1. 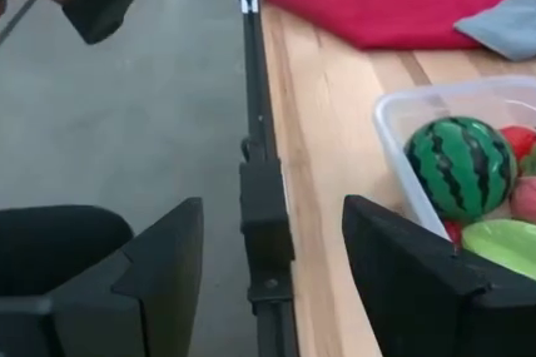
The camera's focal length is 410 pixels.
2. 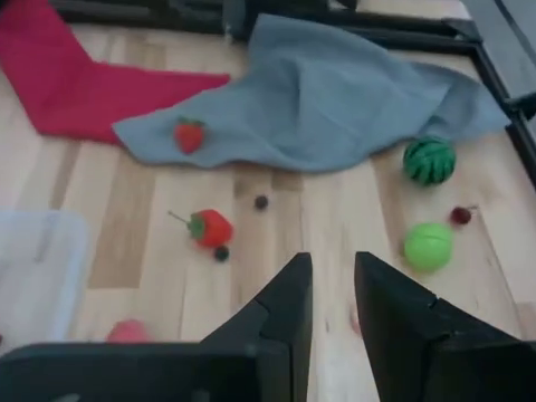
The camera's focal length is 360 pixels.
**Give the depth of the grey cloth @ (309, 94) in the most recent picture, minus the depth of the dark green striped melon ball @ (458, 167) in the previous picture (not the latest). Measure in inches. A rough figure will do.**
10 inches

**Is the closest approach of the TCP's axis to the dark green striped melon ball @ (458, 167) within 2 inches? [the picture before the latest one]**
No

